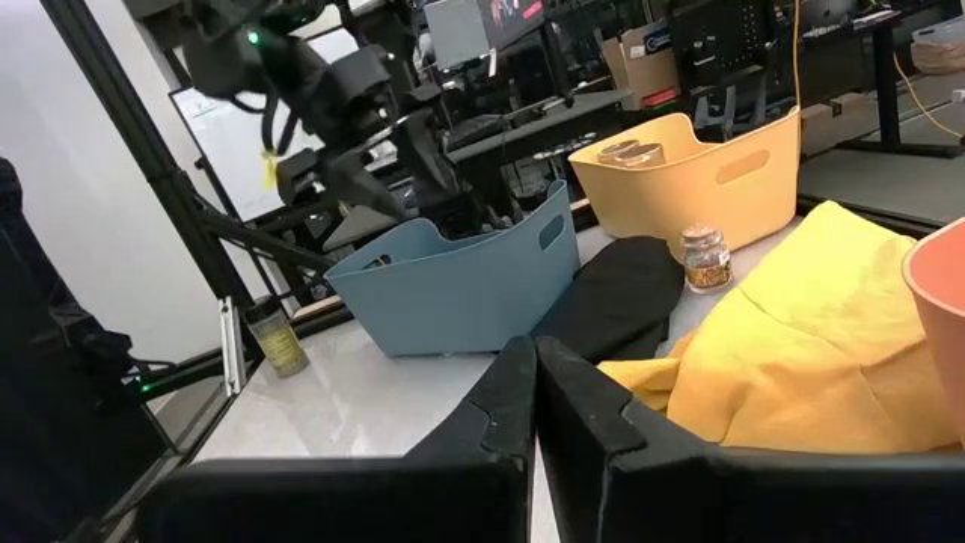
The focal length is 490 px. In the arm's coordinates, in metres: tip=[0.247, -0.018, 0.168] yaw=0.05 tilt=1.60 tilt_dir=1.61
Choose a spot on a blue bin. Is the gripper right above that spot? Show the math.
Blue bin: at (441, 294)
Where the gripper would land: below the picture
Error right in the picture ~ -0.098 m
Error up in the picture ~ 0.345 m
Picture right, in the arm's axes = (cos(yaw), sin(yaw)) = (cos(0.05), sin(0.05)) = (0.999, 0.050)
Picture up, in the arm's axes = (-sin(yaw), cos(yaw)) = (-0.050, 0.999)
Move = error right * picture right + error up * picture up = -0.098 * (0.999, 0.050) + 0.345 * (-0.050, 0.999) = (-0.115, 0.340) m
Goal = tip + move = (0.247, -0.018) + (-0.115, 0.340) = (0.132, 0.322) m
Length of the move = sqrt((-0.115)**2 + 0.340**2) = 0.359 m
Lined up (within 0.02 m)? 0.359 >= 0.02, so no
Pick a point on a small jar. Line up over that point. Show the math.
Small jar: at (709, 272)
Where the gripper would land: below the picture
Error right in the picture ~ 0.150 m
Error up in the picture ~ 0.334 m
Picture right, in the arm's axes = (cos(yaw), sin(yaw)) = (cos(0.05), sin(0.05)) = (0.999, 0.050)
Picture up, in the arm's axes = (-sin(yaw), cos(yaw)) = (-0.050, 0.999)
Move = error right * picture right + error up * picture up = 0.150 * (0.999, 0.050) + 0.334 * (-0.050, 0.999) = (0.133, 0.341) m
Goal = tip + move = (0.247, -0.018) + (0.133, 0.341) = (0.380, 0.323) m
Length of the move = sqrt(0.133**2 + 0.341**2) = 0.366 m
Already lined up (within 0.02 m)? 0.366 >= 0.02, so no
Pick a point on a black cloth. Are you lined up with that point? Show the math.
Black cloth: at (608, 317)
Where the gripper would land: below the picture
Error right in the picture ~ 0.045 m
Error up in the picture ~ 0.291 m
Picture right, in the arm's axes = (cos(yaw), sin(yaw)) = (cos(0.05), sin(0.05)) = (0.999, 0.050)
Picture up, in the arm's axes = (-sin(yaw), cos(yaw)) = (-0.050, 0.999)
Move = error right * picture right + error up * picture up = 0.045 * (0.999, 0.050) + 0.291 * (-0.050, 0.999) = (0.030, 0.293) m
Goal = tip + move = (0.247, -0.018) + (0.030, 0.293) = (0.277, 0.275) m
Length of the move = sqrt(0.030**2 + 0.293**2) = 0.295 m
Lined up (within 0.02 m)? 0.295 >= 0.02, so no
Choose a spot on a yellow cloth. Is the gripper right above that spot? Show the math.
Yellow cloth: at (799, 374)
Where the gripper would land: below the picture
Error right in the picture ~ 0.119 m
Error up in the picture ~ 0.135 m
Picture right, in the arm's axes = (cos(yaw), sin(yaw)) = (cos(0.05), sin(0.05)) = (0.999, 0.050)
Picture up, in the arm's axes = (-sin(yaw), cos(yaw)) = (-0.050, 0.999)
Move = error right * picture right + error up * picture up = 0.119 * (0.999, 0.050) + 0.135 * (-0.050, 0.999) = (0.112, 0.141) m
Goal = tip + move = (0.247, -0.018) + (0.112, 0.141) = (0.359, 0.123) m
Length of the move = sqrt(0.112**2 + 0.141**2) = 0.180 m
Lined up (within 0.02 m)? 0.180 >= 0.02, so no
